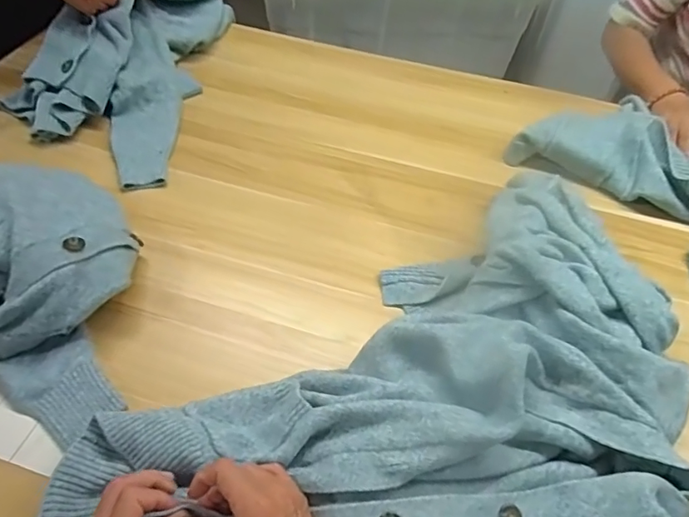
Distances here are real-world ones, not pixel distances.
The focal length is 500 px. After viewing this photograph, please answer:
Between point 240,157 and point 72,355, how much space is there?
384 millimetres

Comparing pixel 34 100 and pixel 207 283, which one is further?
pixel 34 100

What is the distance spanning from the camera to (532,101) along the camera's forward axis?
3.141 feet

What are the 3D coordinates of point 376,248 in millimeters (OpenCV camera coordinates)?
(47, -13, 722)

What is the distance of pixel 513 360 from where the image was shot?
44.4 cm

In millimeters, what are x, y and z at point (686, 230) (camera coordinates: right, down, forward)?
(513, -41, 747)

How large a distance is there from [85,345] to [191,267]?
16.3cm

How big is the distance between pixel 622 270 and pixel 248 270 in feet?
1.519

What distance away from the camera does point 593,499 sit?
0.442 metres

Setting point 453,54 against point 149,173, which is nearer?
point 149,173

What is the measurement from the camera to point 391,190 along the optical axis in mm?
792

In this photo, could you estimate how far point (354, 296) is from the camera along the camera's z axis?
2.185 ft

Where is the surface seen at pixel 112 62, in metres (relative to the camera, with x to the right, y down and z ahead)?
(-0.369, -0.310, 0.804)

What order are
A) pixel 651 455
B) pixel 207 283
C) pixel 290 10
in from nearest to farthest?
1. pixel 651 455
2. pixel 207 283
3. pixel 290 10

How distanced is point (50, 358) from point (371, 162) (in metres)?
0.541

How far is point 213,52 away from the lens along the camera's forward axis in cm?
97.1

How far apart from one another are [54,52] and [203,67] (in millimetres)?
243

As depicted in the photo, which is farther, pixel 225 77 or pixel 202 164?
pixel 225 77

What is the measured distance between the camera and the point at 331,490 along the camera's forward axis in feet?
1.424

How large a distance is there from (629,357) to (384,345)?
0.248 meters

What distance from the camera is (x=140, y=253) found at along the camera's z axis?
642mm

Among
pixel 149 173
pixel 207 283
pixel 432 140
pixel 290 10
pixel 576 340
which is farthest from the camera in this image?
pixel 290 10

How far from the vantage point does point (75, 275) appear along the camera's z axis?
0.540m
